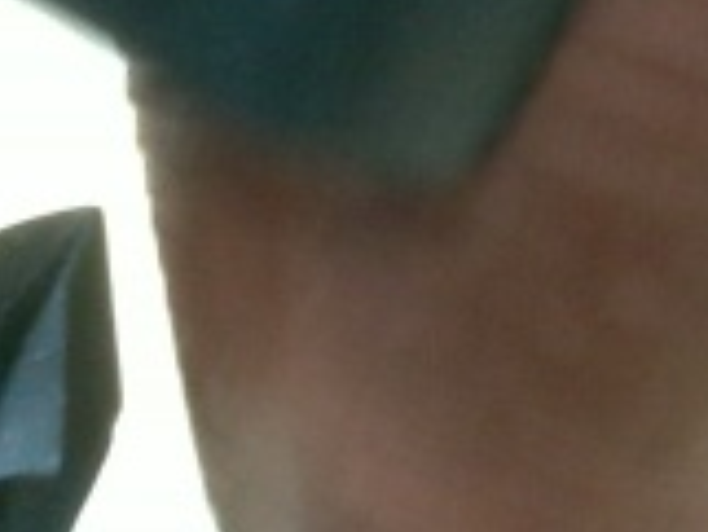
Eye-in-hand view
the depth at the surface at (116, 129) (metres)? Roughly 0.275 m.
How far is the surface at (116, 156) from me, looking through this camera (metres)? Roughly 0.266 m.
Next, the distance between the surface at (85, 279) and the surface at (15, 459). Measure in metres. Roughly 0.022 m.
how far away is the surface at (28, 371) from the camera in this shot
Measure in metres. Roughly 0.086 m.
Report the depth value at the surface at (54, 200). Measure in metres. Roughly 0.250 m.
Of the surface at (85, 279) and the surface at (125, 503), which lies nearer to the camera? The surface at (85, 279).
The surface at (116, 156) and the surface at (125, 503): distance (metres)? Roughly 0.113 m.
